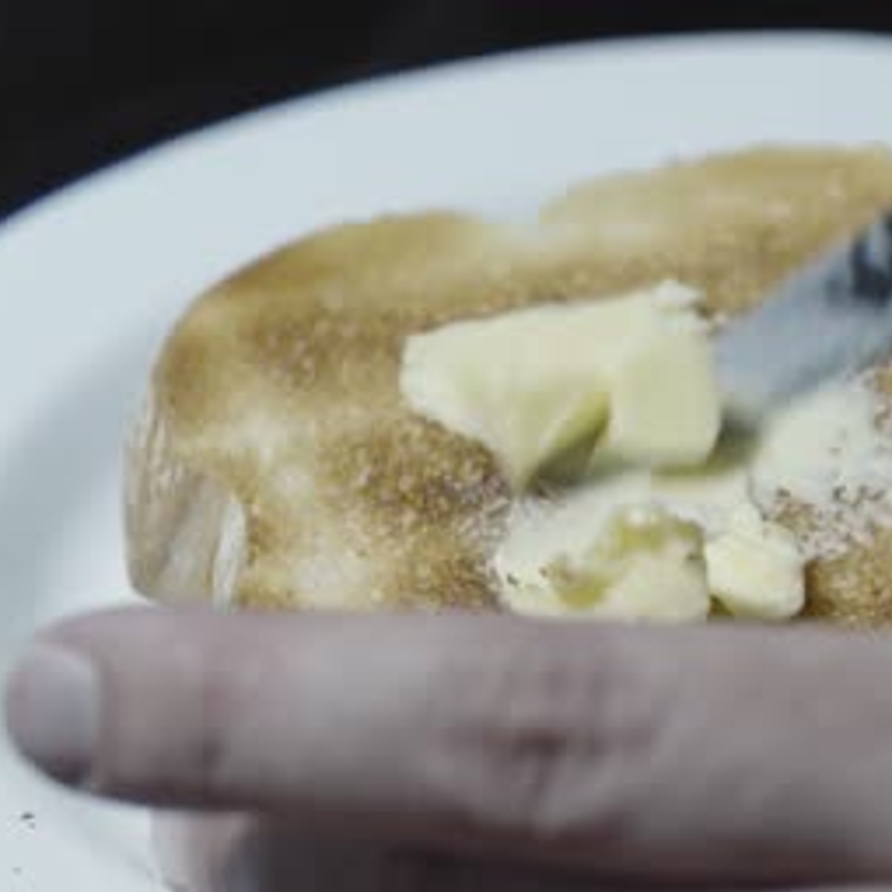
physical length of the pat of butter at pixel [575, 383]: 0.032 m
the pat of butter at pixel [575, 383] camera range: 0.345 m
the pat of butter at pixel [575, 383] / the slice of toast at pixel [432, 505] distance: 0.020 m
